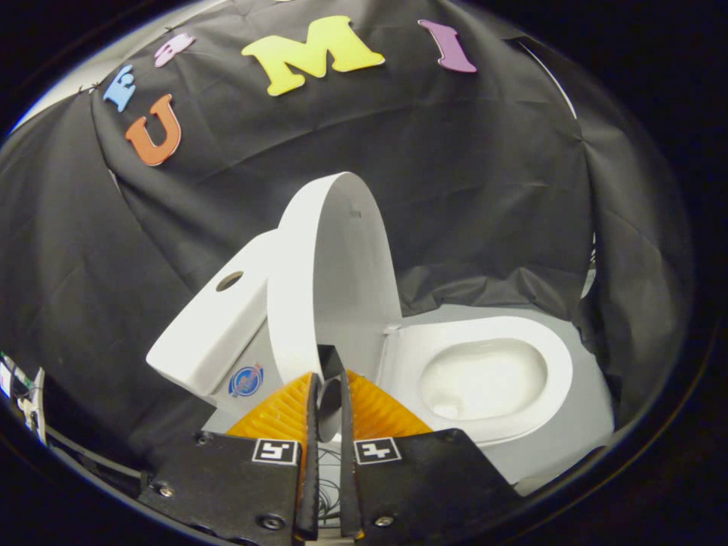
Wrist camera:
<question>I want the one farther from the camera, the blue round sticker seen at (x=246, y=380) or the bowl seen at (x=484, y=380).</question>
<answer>The more distant is the bowl.</answer>
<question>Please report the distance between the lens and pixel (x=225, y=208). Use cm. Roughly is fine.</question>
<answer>85 cm.</answer>
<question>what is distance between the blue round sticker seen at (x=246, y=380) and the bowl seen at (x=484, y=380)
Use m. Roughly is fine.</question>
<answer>About 0.52 m.</answer>
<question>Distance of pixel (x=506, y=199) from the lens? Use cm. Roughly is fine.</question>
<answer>Pixel (x=506, y=199) sits about 83 cm away.</answer>
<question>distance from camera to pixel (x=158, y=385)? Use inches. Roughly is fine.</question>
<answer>That's 31 in.</answer>
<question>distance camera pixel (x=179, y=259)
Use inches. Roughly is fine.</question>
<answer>Roughly 36 in from the viewpoint.</answer>
